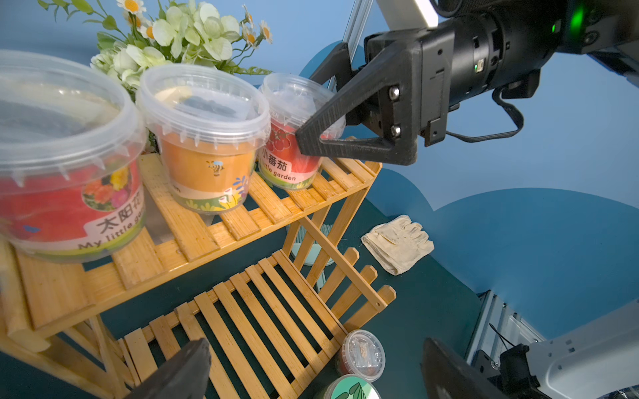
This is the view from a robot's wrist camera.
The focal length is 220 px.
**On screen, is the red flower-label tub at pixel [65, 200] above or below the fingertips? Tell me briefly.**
In the photo, the red flower-label tub at pixel [65, 200] is above the fingertips.

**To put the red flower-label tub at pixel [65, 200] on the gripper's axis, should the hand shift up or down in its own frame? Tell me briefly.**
Move the gripper up.

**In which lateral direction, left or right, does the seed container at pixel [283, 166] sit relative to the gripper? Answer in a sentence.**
Compared with the jaws, the seed container at pixel [283, 166] is off to the left.

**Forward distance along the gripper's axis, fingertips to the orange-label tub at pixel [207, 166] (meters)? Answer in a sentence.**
Projected onto the approach axis, the distance from the fingertips to the orange-label tub at pixel [207, 166] comes to 0.06 m.

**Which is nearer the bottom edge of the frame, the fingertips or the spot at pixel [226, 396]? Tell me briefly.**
The spot at pixel [226, 396] is nearer the bottom of the frame than the fingertips.

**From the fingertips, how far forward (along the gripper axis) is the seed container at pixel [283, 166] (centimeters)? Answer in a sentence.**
The axial distance from the jaws to the seed container at pixel [283, 166] is 12 cm.

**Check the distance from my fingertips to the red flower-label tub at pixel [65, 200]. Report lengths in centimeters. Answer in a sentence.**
From the fingertips, the distance to the red flower-label tub at pixel [65, 200] comes to 11 cm.

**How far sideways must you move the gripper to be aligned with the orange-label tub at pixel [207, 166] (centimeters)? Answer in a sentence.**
Lining my fingers up with the orange-label tub at pixel [207, 166] takes a sideways move of 6 cm left.

